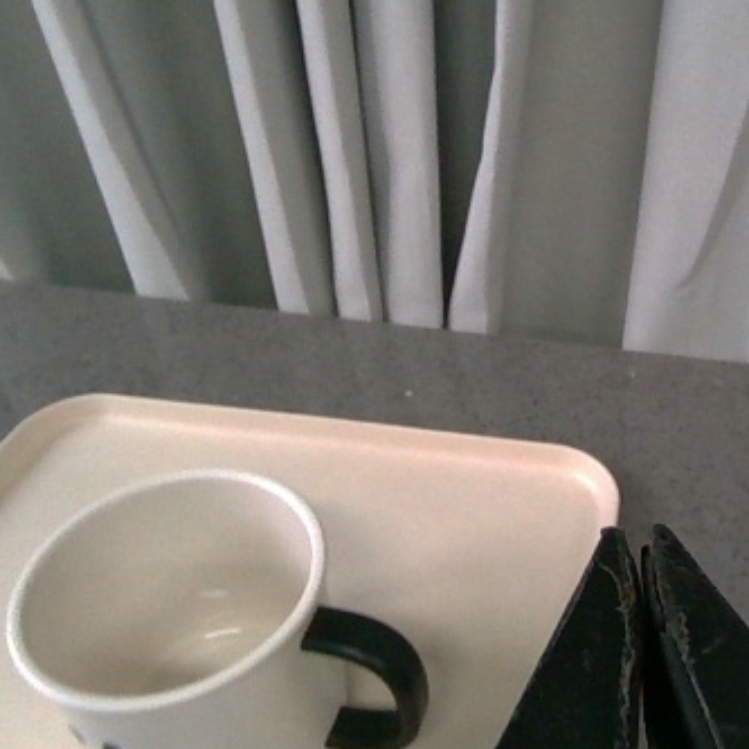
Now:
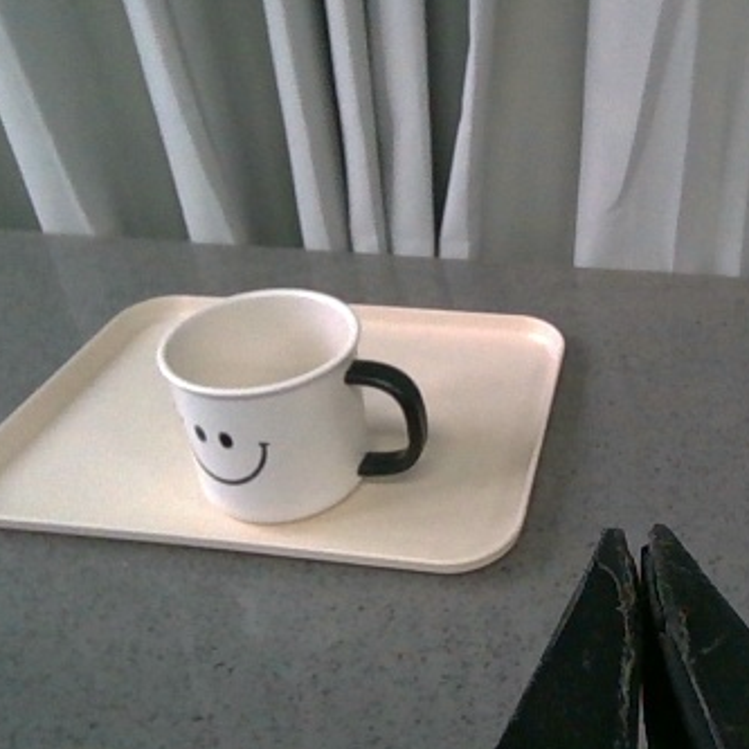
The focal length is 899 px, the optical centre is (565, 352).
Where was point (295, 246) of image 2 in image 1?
[266, 304]
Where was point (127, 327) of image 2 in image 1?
[31, 443]
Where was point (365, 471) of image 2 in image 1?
[336, 743]
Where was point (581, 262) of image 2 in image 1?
[633, 344]
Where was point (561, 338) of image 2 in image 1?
[612, 482]
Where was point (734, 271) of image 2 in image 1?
out of view
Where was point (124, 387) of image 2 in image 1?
[17, 545]
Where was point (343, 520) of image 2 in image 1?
out of view
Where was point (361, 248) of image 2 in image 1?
[348, 312]
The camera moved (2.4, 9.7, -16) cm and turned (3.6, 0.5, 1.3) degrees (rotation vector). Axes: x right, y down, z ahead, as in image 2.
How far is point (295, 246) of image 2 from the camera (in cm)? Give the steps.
In image 1: (266, 304)
Lens distortion: small
With the camera's turn undone = (266, 304) rotated by (-3.6, -0.5, -1.3) degrees = (257, 367)
Shift in y = 367 - 246 = 121 px
Pixels from centre = 367 - 352 = 15 px
Depth = (focal length * move down - pixels from centre * move ahead) / shift = (899 * 9.7 - 15 * (-16)) / 121 = (8720.3 - (-240)) / 121 = 8960.3 / 121 = 74.1 cm
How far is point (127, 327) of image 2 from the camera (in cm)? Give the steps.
In image 1: (31, 443)
Lens distortion: small
With the camera's turn undone = (31, 443) rotated by (-3.6, -0.5, -1.3) degrees = (18, 514)
Shift in y = 514 - 327 = 187 px
Pixels from centre = 514 - 352 = 162 px
Depth = (focal length * move down - pixels from centre * move ahead) / shift = (899 * 9.7 - 162 * (-16)) / 187 = (8720.3 - (-2592)) / 187 = 11312.3 / 187 = 60.5 cm
